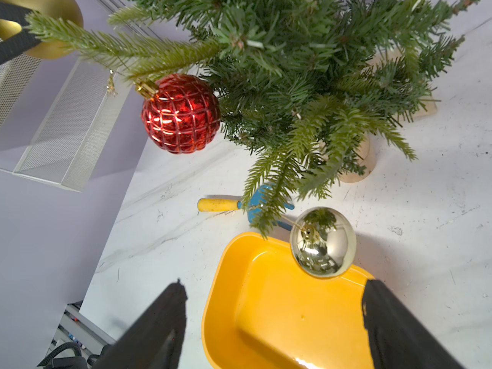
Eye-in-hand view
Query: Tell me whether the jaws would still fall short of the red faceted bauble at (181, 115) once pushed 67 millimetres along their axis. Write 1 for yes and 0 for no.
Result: 1
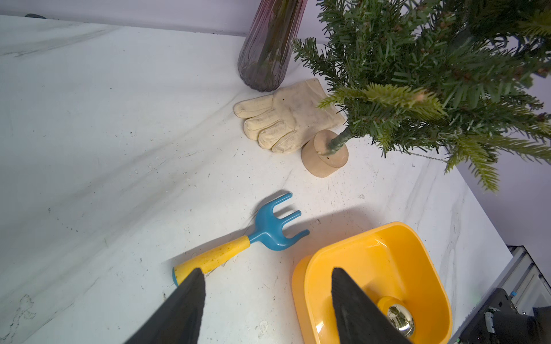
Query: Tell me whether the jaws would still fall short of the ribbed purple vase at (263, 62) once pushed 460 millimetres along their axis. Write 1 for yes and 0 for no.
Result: 0
